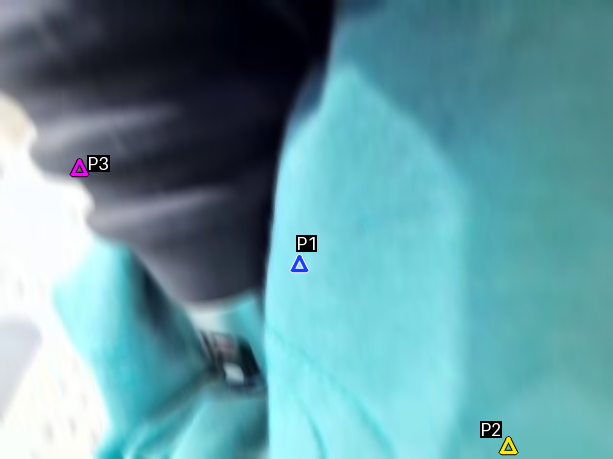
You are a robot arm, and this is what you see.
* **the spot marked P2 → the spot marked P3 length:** 9.6 centimeters
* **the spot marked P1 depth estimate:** 5.2 centimeters
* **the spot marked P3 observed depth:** 6.8 centimeters
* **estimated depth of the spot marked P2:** 3.9 centimeters
